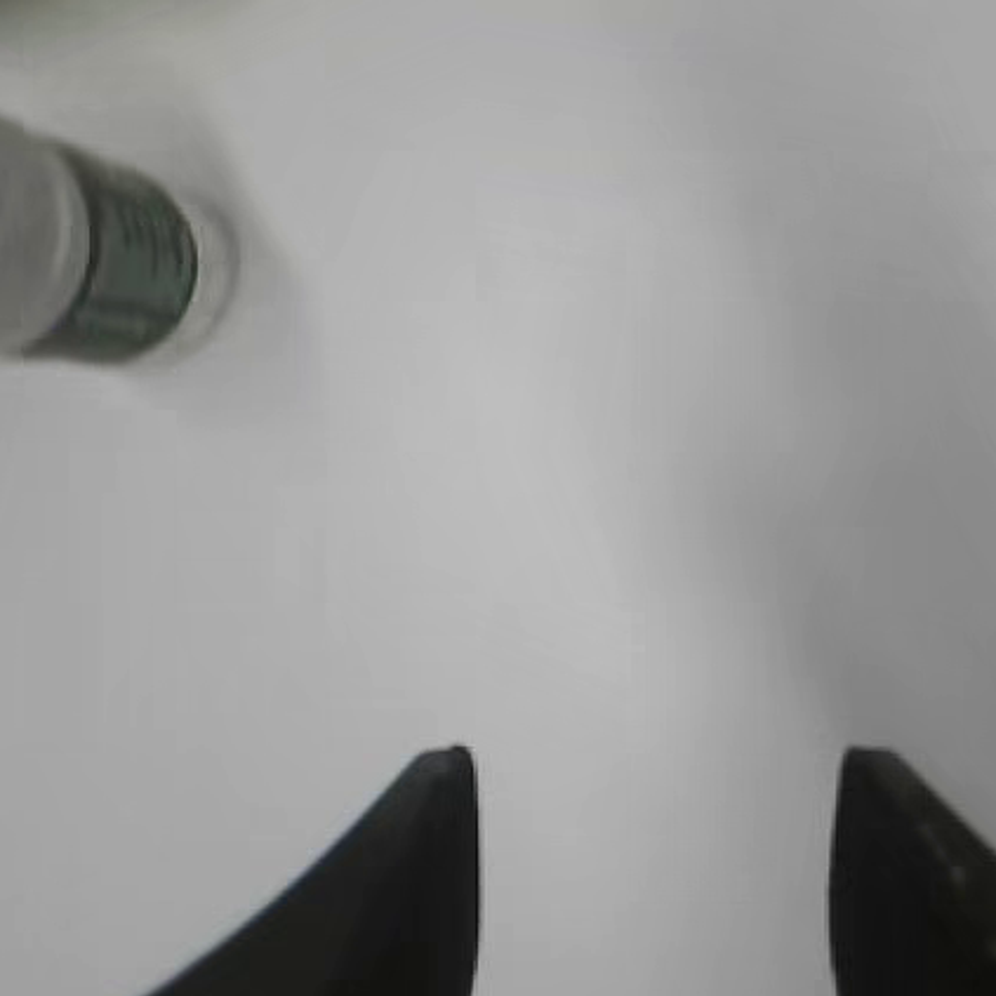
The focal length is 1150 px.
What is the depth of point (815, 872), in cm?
33.6
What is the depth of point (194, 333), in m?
0.332
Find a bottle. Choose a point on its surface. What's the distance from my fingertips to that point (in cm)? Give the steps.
Where the fingertips would meet: pixel (652, 864), depth ~ 12.0 cm
Bottle: pixel (22, 246), depth ~ 24.6 cm
Forward = object depth - fingertip depth = 24.6 - 12.0 = 12.6 cm
Right of the fingertips ~ -13.0 cm
Down from the fingertips ~ -9.4 cm
Straight-line distance = sqrt(forward**2 + right**2 + down**2) = sqrt(12.6**2 + (-13.0)**2 + (-9.4)**2) = 20.4 cm
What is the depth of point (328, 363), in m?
0.339
